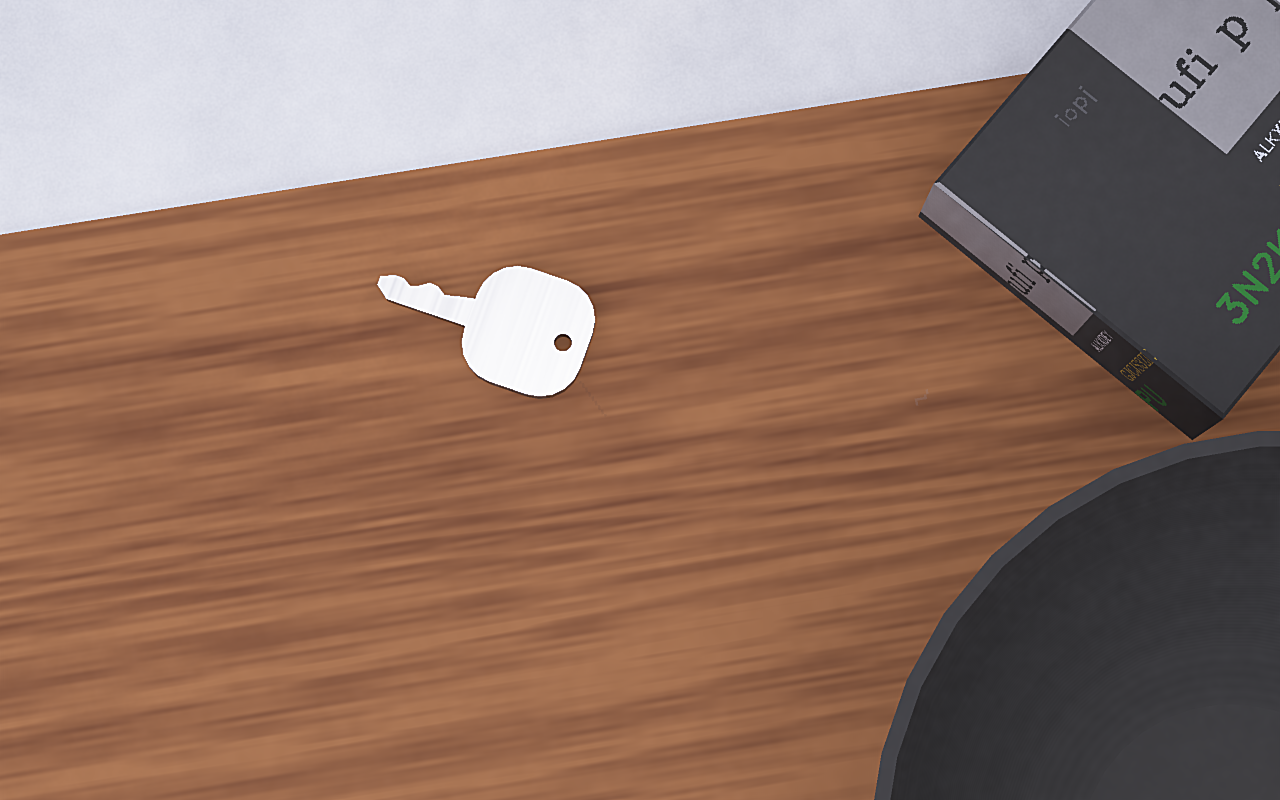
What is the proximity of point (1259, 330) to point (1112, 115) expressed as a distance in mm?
54

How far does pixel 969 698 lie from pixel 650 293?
0.114m

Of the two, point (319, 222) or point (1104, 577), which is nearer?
point (1104, 577)

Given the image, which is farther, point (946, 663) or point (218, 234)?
point (218, 234)

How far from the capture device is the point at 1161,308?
49.5cm

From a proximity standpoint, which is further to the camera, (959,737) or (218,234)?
(218,234)

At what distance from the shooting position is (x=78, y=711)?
20.09 inches

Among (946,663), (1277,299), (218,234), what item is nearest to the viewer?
(946,663)

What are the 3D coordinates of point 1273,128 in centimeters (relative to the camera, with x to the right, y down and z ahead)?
(13.2, -5.7, 50.2)

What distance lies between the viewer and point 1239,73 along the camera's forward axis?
504mm

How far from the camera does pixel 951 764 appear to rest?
0.482 m

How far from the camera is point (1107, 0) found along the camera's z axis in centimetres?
50.7

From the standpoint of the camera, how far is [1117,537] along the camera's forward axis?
0.481 m

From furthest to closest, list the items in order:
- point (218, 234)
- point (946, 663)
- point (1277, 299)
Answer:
1. point (218, 234)
2. point (1277, 299)
3. point (946, 663)

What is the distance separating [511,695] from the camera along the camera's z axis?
51.1 centimetres

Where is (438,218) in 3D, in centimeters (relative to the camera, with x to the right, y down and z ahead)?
(-4.4, -4.0, 52.9)

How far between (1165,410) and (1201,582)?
1.59 inches

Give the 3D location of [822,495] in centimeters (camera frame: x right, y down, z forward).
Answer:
(3.9, 2.1, 51.8)

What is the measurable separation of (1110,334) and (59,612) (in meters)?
0.230

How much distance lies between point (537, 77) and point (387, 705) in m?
0.143

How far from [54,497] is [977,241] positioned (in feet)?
0.675

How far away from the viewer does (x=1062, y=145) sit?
19.74 inches

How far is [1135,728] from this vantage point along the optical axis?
50.6 centimetres
